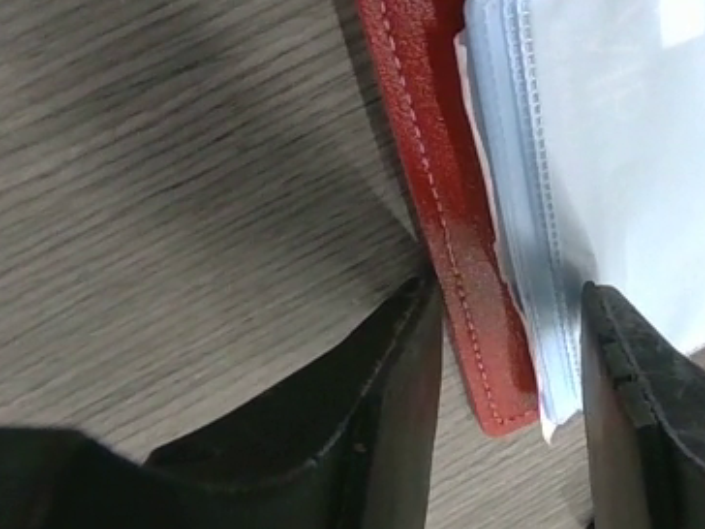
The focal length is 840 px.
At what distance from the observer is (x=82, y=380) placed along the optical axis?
0.145 meters

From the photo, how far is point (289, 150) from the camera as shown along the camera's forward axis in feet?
0.421

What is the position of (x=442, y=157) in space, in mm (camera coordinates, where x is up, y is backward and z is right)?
(17, -133, 14)

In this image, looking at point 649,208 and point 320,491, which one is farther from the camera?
point 649,208

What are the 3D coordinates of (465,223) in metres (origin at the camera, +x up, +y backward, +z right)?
(0.007, -0.142, 0.019)

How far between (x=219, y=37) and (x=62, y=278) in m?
0.044

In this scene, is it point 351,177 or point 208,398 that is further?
point 208,398

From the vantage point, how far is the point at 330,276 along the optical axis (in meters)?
0.145

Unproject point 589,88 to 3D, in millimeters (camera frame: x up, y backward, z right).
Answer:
(28, -126, 37)

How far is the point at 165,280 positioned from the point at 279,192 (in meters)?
0.022

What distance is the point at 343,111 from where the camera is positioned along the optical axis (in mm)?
126

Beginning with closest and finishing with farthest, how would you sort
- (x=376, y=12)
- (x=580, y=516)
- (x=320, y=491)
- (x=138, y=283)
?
(x=320, y=491) < (x=376, y=12) < (x=138, y=283) < (x=580, y=516)

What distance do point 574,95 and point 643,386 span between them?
0.053 m

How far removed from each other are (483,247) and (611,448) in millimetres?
59

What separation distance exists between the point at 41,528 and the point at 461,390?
14.1 centimetres

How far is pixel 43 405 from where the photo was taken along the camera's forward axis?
14.6cm

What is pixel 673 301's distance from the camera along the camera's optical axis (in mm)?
159

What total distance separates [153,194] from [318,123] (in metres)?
0.026

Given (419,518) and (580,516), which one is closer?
(419,518)

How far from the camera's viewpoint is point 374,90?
12.5 centimetres

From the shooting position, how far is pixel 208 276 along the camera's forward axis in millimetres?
139

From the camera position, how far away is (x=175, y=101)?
120 mm

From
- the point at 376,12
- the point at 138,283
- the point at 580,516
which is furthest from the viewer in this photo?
the point at 580,516
